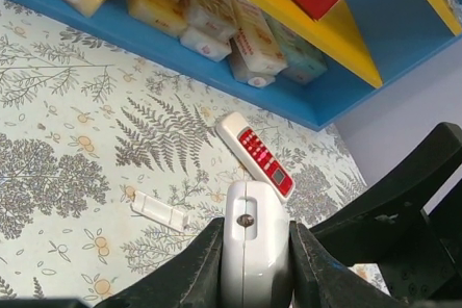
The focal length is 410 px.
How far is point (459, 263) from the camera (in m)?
0.20
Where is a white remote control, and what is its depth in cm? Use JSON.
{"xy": [233, 128], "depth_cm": 51.5}
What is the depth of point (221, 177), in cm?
47.9
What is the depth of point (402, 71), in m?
0.63
